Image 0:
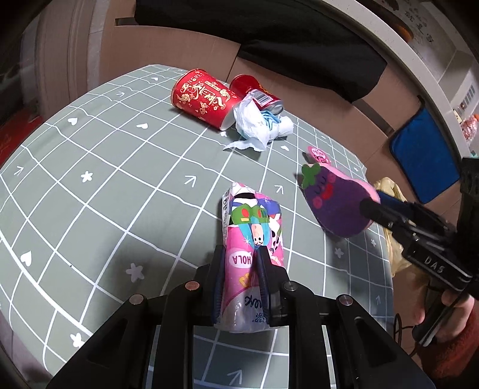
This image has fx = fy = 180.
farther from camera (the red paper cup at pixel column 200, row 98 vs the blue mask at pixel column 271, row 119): The blue mask
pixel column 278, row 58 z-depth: 30.3cm
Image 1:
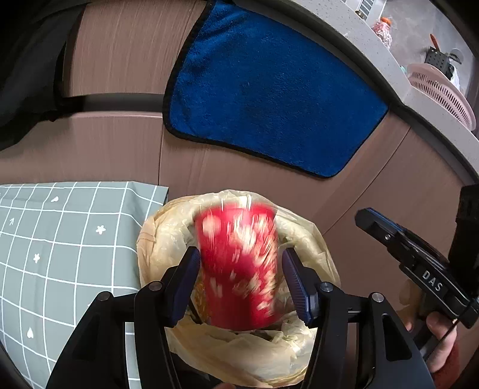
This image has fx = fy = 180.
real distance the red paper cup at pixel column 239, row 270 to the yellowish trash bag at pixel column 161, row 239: 11.1cm
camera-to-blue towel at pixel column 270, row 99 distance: 21.1cm
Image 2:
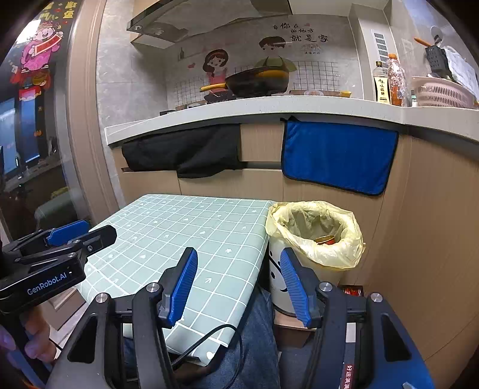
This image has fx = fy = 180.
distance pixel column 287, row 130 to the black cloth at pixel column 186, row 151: 38.3cm
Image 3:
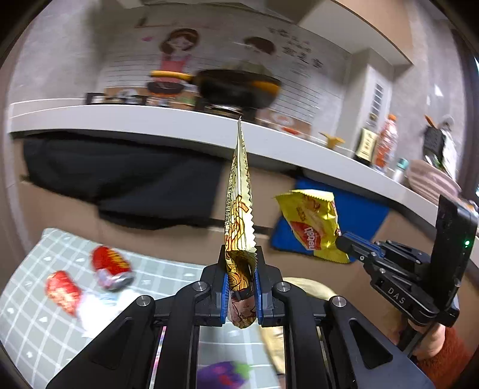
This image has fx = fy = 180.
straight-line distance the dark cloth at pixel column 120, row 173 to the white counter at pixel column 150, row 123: 12.3cm
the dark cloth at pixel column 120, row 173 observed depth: 31.6cm
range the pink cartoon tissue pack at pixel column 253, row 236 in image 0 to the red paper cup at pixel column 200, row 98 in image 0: 17.9cm
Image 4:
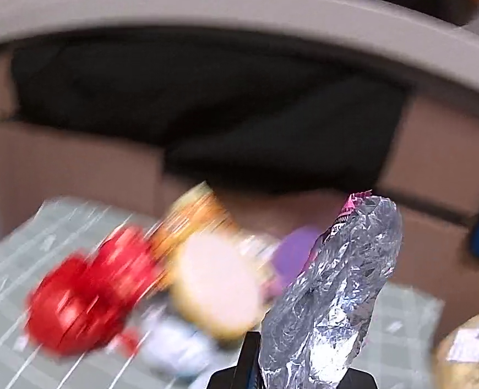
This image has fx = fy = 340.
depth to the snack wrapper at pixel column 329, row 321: 8.8cm
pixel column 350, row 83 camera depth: 36.2cm
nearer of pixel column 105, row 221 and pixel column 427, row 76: Pixel column 427, row 76
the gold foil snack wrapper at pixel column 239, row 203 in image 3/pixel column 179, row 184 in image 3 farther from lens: Pixel column 179, row 184 in image 3
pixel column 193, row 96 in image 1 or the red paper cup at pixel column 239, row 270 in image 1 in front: The red paper cup at pixel column 239, row 270 in image 1
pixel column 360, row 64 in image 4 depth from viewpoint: 35.9cm
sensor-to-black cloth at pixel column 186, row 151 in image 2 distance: 66.9cm
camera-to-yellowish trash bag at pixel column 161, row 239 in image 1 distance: 17.6cm
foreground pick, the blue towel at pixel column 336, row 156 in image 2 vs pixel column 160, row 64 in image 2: The blue towel at pixel column 336, row 156 in image 2
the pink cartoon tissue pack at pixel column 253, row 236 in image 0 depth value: 12.3cm
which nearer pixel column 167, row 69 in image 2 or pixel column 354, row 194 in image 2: Pixel column 354, row 194 in image 2
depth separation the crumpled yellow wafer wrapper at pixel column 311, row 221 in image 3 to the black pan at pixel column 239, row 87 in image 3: 25.8cm
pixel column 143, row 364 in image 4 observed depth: 28.2cm
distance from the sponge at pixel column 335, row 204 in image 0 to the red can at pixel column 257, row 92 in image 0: 21.7cm
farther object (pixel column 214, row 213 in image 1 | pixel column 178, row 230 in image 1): Pixel column 178, row 230 in image 1
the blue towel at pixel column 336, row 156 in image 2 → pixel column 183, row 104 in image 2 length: 117.1cm
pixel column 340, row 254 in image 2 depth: 33.9cm
